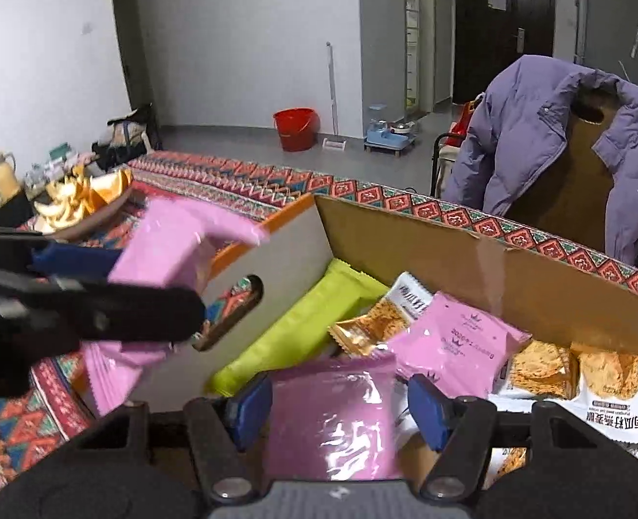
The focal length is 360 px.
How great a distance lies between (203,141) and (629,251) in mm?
3364

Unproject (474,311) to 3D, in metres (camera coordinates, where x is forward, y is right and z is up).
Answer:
(0.219, 0.101, -0.032)

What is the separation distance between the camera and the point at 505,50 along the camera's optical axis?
325.9 cm

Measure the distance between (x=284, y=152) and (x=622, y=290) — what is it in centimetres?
274.2

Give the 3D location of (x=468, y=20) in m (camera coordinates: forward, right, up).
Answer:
(3.303, 1.659, 2.848)

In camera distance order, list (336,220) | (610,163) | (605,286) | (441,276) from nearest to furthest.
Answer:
1. (605,286)
2. (441,276)
3. (336,220)
4. (610,163)

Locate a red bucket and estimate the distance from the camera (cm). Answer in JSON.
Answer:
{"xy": [295, 128], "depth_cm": 264.8}

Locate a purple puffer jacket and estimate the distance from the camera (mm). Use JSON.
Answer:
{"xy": [528, 140], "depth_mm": 760}

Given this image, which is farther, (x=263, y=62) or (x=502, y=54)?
(x=502, y=54)

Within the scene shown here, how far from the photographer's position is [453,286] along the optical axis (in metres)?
0.25

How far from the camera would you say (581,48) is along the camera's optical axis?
1643mm

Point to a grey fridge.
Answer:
[615, 7]

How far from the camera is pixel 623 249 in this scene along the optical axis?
2.090 feet

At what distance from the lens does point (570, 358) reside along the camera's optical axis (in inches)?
7.56

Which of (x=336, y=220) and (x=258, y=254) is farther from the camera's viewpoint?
(x=336, y=220)

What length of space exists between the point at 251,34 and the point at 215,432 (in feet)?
10.50

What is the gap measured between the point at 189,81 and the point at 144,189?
3.40 meters

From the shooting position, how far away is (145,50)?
331.3 cm

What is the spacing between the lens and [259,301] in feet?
0.82

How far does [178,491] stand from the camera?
0.05m
